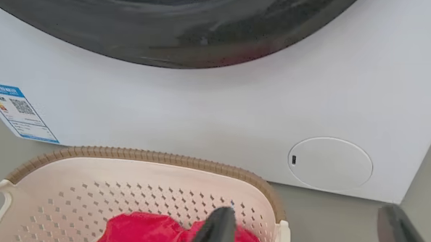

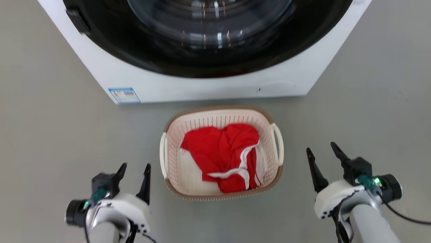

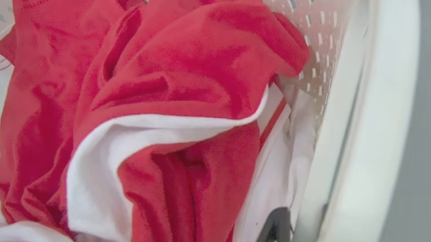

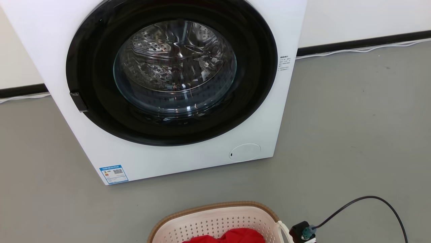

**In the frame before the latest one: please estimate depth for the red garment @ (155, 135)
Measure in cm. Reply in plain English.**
The red garment @ (155, 135) lies at roughly 14.3 centimetres from the camera.

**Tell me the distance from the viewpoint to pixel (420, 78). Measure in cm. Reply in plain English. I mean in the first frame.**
The depth at pixel (420, 78) is 33.3 centimetres.

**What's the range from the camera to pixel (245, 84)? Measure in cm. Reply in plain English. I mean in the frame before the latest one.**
Pixel (245, 84) appears at a camera distance of 14.9 centimetres.

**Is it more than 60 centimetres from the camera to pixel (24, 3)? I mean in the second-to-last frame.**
no

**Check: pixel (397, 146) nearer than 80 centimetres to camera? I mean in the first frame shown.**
yes

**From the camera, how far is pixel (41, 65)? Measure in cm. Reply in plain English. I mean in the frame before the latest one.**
The camera is separated from pixel (41, 65) by 21.9 centimetres.

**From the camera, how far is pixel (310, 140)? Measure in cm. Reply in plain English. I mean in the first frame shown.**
Looking through the camera, pixel (310, 140) is about 44.5 centimetres away.

